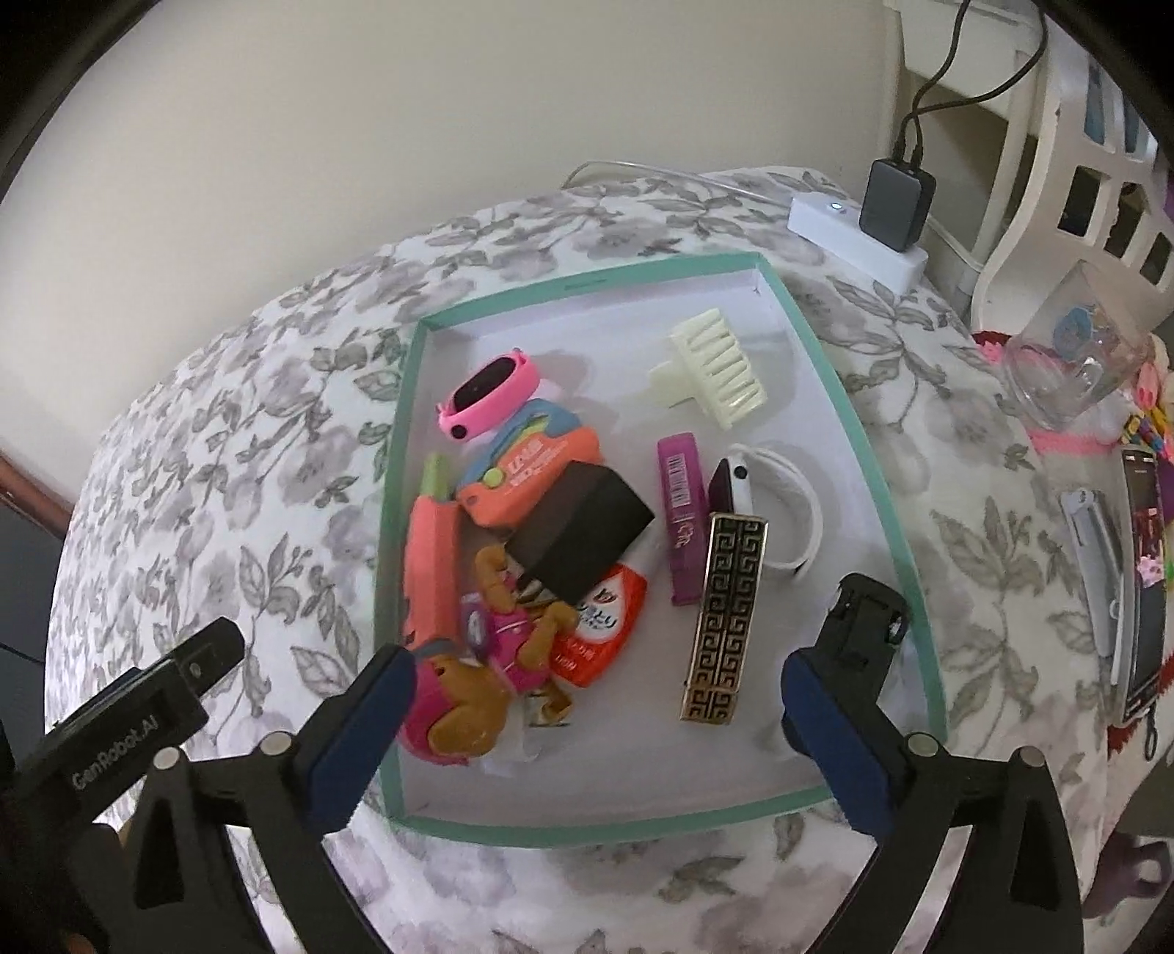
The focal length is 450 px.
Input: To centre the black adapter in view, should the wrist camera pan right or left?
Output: Right.
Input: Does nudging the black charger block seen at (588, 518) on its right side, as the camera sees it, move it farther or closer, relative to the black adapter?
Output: Farther.
